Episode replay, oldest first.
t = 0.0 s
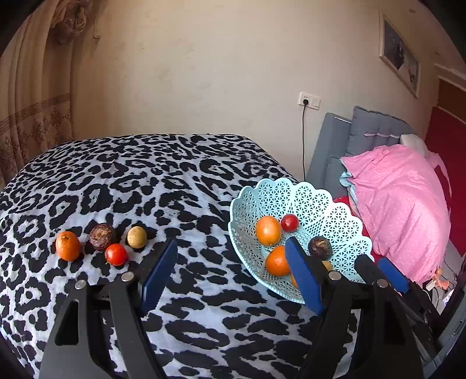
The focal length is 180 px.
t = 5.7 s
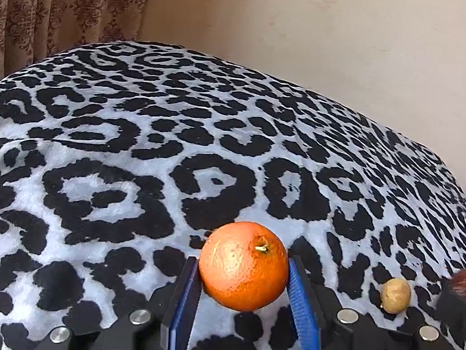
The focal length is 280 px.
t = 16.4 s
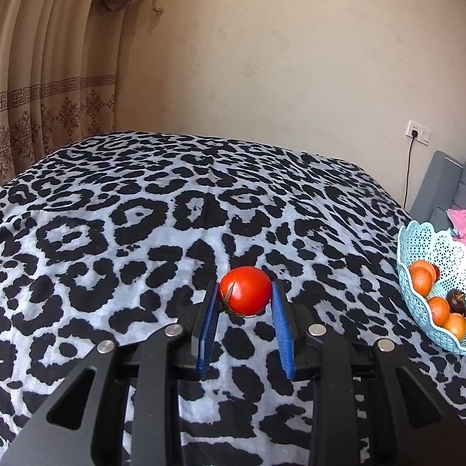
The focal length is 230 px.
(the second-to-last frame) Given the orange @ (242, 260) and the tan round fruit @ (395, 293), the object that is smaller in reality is the tan round fruit.
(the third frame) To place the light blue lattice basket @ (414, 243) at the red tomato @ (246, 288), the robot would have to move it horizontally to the left in the image.
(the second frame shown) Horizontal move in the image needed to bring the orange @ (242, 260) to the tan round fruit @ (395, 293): right.
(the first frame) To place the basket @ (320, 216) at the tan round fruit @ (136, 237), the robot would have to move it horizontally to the left in the image.
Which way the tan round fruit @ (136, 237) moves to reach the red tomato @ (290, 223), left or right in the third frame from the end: right.
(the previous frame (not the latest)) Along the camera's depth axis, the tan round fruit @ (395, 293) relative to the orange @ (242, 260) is farther.
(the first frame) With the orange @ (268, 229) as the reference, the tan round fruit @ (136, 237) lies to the left in the picture.
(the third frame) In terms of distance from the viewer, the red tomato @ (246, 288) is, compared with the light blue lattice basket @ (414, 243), closer.
